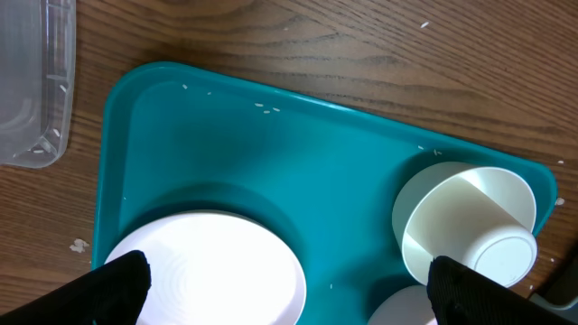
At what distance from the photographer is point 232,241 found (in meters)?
0.27

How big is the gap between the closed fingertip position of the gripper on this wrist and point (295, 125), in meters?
0.16

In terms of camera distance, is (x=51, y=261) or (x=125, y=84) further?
(x=51, y=261)

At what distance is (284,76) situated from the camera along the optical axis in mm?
231

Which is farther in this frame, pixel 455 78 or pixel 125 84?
pixel 455 78

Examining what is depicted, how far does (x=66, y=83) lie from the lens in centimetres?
21.5

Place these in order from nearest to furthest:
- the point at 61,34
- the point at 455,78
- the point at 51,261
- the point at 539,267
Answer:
the point at 61,34 < the point at 455,78 < the point at 51,261 < the point at 539,267

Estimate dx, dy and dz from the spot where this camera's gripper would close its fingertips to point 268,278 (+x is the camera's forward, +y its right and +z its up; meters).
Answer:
(0.195, -0.020, -0.080)

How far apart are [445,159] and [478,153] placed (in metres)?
0.03

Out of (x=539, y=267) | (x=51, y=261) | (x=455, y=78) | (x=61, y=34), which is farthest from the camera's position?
(x=539, y=267)

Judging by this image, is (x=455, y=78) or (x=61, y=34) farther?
(x=455, y=78)

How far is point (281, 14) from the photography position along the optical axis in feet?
0.71

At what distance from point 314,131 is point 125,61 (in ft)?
0.51

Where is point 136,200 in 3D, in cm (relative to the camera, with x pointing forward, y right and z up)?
(25.4, -13.3, -3.3)

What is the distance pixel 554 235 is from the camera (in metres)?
0.32

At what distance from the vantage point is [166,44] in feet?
0.70

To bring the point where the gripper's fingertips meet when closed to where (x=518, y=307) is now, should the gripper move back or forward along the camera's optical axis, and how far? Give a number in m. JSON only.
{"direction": "back", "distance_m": 0.034}

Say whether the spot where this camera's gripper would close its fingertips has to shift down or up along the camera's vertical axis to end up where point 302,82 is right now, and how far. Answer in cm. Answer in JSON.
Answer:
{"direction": "up", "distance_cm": 9.8}

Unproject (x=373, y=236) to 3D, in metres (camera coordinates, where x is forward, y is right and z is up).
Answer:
(0.291, 0.083, -0.073)

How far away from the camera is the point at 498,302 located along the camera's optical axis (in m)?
0.07

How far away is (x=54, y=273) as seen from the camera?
27.2 centimetres

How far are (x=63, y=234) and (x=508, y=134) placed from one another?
41.4 cm

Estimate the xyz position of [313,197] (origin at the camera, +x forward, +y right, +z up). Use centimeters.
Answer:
(27.0, 2.2, -3.1)

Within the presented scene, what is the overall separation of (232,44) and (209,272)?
0.21 m

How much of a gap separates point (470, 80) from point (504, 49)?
0.117 ft

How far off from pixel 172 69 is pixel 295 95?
0.09 meters

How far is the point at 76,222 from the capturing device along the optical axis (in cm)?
25.6
